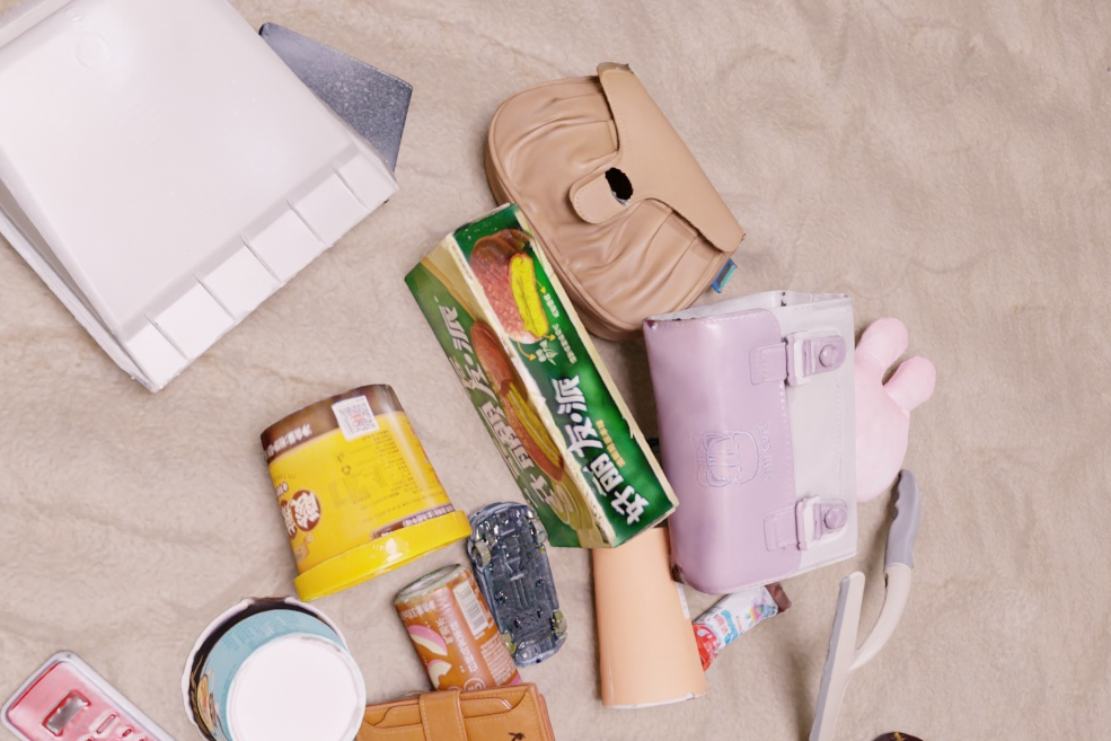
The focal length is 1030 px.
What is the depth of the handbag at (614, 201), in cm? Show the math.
Edges: (532, 86), (688, 306)
Actual span ~ 20.2 cm
Apparent span = sqrt((688 - 532)**2 + (306 - 86)**2) = 270 px
Distance = focal length * actual span / apparent span = 1030 * 20.2 / 270 = 77.1 cm
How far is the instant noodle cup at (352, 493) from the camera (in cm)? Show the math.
Edges: (294, 582), (465, 514)
Actual span ~ 12.1 cm
Apparent span = sqrt((465 - 294)**2 + (582 - 514)**2) = 184 px
Distance = focal length * actual span / apparent span = 1030 * 12.1 / 184 = 67.7 cm
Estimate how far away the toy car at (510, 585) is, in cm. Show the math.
Edges: (494, 503), (544, 661)
Actual span ~ 12.0 cm
Apparent span = sqrt((544 - 494)**2 + (661 - 503)**2) = 166 px
Distance = focal length * actual span / apparent span = 1030 * 12.0 / 166 = 74.5 cm
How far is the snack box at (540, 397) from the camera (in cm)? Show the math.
Edges: (455, 231), (625, 543)
Actual span ~ 25.2 cm
Apparent span = sqrt((625 - 455)**2 + (543 - 231)**2) = 355 px
Distance = focal length * actual span / apparent span = 1030 * 25.2 / 355 = 73.1 cm
